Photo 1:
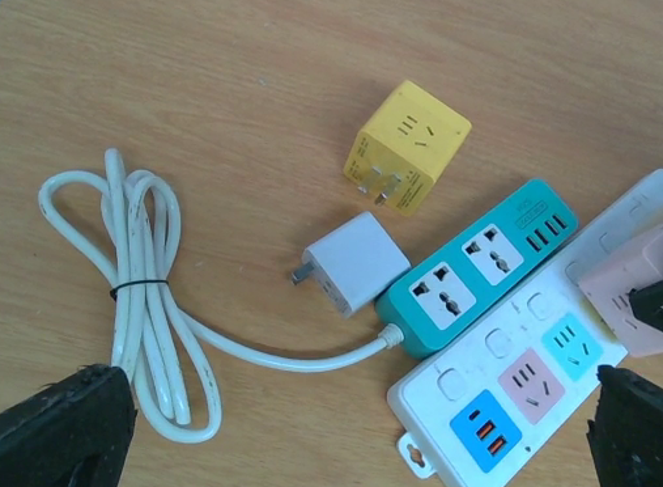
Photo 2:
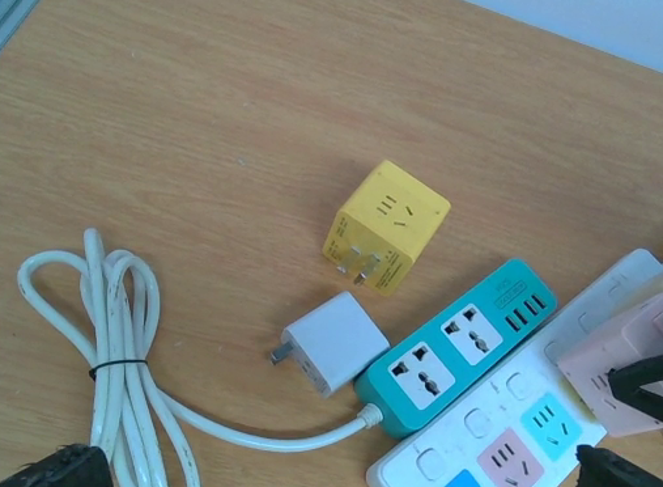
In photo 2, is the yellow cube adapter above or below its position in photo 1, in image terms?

below

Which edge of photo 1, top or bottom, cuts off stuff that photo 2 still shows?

top

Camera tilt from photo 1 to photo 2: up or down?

up

